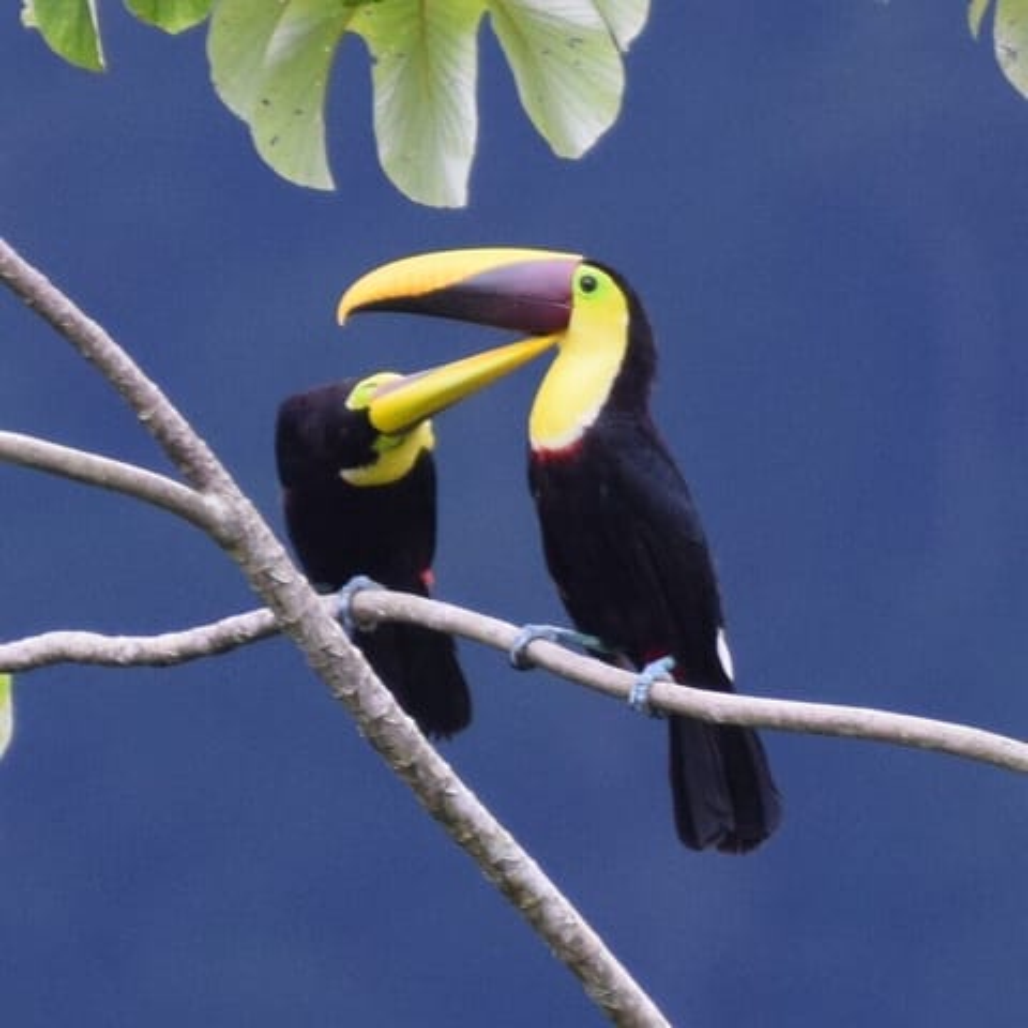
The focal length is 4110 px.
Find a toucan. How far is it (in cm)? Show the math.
Pixel: (609, 500)
Endpoints: (497, 251), (759, 842)
Size in pixels = √((759 − 497)² + (842 − 251)²) = 646 px
Real size ≈ 43.0 cm
Distance = focal length × real size ÷ size in pixels = 4110 × 43.0 ÷ 646 = 273.6 cm
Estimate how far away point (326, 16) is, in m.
1.939
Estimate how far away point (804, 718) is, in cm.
202.7
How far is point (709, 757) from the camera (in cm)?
265.7
